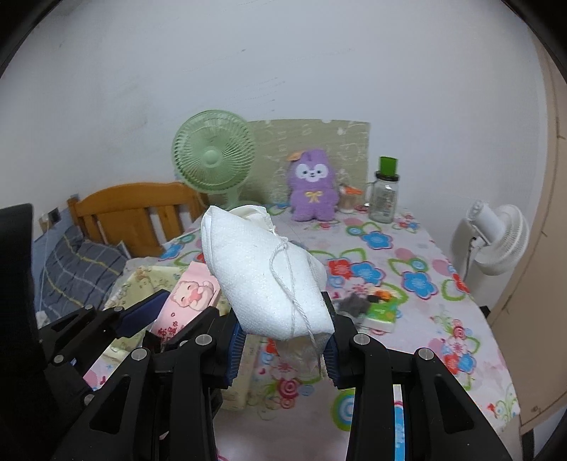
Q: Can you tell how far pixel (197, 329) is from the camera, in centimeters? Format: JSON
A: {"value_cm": 12.0}
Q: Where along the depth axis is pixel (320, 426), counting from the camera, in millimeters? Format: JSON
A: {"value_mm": 177}
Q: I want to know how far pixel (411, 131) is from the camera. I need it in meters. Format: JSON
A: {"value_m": 0.550}
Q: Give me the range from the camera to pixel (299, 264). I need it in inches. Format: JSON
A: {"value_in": 3.8}
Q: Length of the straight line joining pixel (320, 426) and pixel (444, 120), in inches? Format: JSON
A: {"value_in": 34.1}
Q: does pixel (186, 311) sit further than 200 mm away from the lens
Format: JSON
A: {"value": false}
